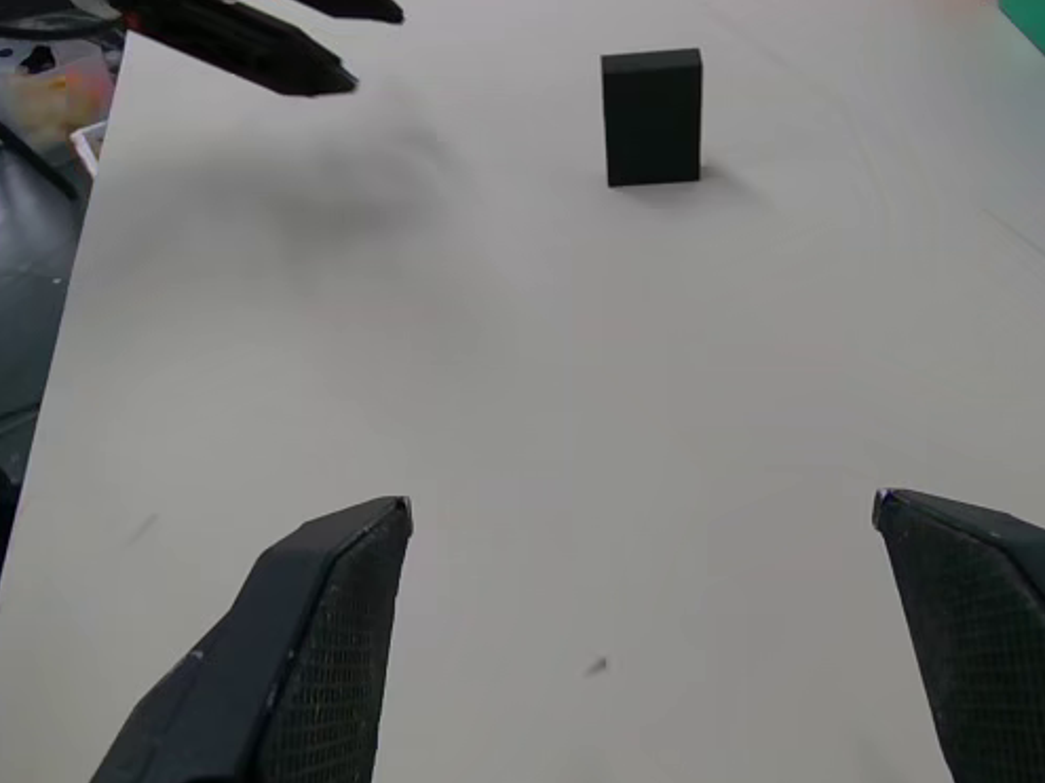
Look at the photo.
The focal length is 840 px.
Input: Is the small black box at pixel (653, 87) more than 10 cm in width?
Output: No
